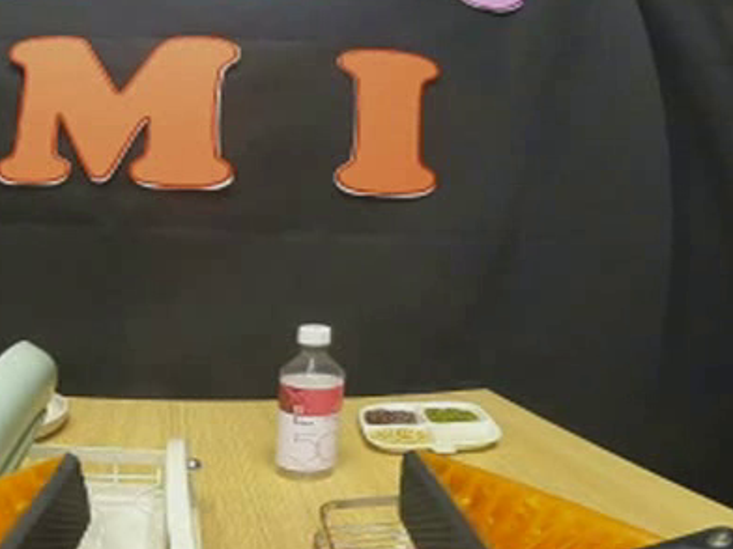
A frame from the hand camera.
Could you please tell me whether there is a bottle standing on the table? Yes, there is a bottle standing on the table.
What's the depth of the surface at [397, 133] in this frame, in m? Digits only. 0.903
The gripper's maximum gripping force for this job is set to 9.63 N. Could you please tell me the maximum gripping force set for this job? The maximum gripping force is set to 9.63 N.
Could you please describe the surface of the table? The table has a light wood-grain surface.
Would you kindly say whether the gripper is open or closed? The gripper is open, with a wide gap between its two fingers.
